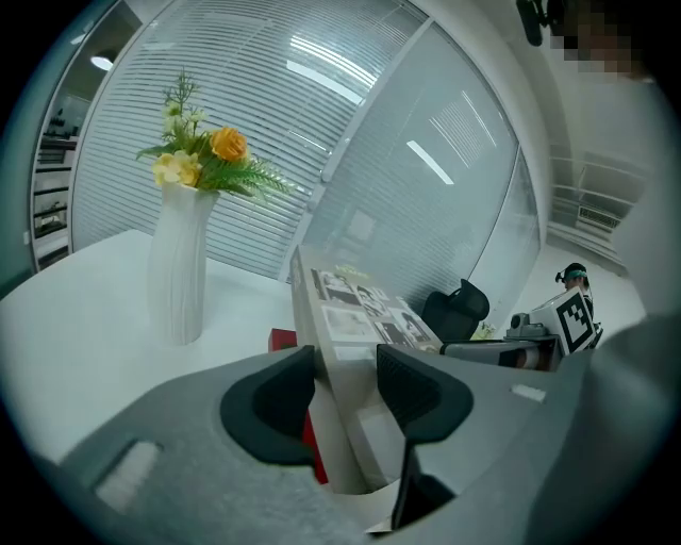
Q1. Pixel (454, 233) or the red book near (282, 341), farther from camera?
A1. Pixel (454, 233)

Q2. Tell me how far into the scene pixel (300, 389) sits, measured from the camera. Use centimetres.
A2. 7.3 centimeters

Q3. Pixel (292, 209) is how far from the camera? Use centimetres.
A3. 47.7 centimeters

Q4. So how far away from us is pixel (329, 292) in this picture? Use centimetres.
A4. 13.6 centimeters

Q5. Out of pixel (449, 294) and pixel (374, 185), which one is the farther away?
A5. Pixel (449, 294)

